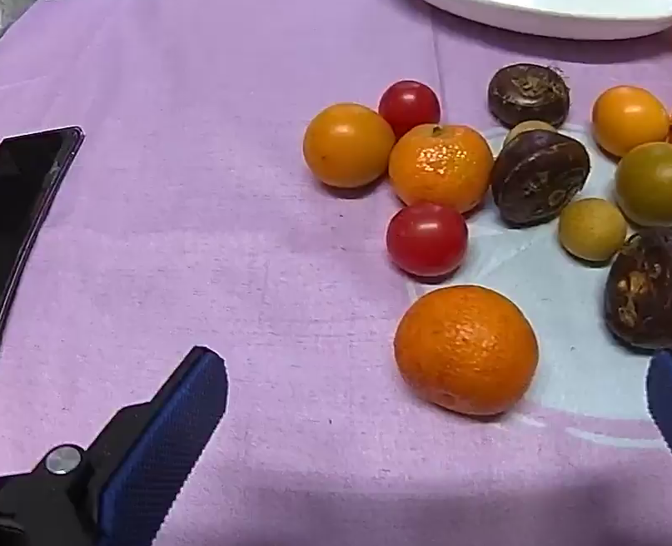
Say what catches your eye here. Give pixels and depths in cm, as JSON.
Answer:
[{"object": "purple cloth", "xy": [244, 62], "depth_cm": 29.5}, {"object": "fruits", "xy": [526, 195], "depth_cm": 18.5}, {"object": "round orange mandarin", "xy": [465, 350], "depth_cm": 13.9}]

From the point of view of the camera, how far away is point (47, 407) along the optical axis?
0.604 ft

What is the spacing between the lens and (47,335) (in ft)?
0.669

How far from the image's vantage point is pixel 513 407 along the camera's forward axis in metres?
0.162

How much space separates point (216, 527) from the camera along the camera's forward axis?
0.154 meters

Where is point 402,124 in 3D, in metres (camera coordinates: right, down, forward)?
(0.030, -0.068, 0.226)

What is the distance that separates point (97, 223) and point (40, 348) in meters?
0.069

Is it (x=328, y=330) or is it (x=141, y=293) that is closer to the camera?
(x=328, y=330)

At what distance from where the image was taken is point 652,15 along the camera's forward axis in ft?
0.750

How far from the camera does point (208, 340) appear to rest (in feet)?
0.635

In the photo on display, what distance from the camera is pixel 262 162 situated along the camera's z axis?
24.3cm

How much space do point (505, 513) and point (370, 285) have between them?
9.8cm

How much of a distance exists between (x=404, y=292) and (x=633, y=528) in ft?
0.393

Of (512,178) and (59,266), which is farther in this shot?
(59,266)

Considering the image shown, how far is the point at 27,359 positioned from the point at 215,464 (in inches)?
4.08

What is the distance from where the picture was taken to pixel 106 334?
201 millimetres

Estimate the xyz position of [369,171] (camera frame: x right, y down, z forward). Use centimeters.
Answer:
(1.4, -4.3, 21.3)

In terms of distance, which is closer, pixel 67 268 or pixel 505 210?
pixel 505 210
